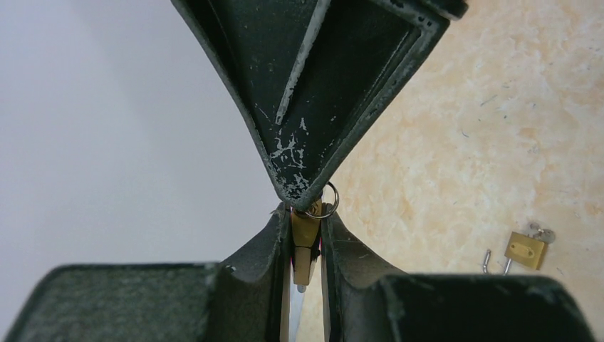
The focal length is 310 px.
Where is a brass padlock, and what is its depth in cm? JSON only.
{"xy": [527, 249], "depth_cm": 33.7}
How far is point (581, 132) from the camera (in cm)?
33.2
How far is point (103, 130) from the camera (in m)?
0.546
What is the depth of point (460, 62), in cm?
49.0
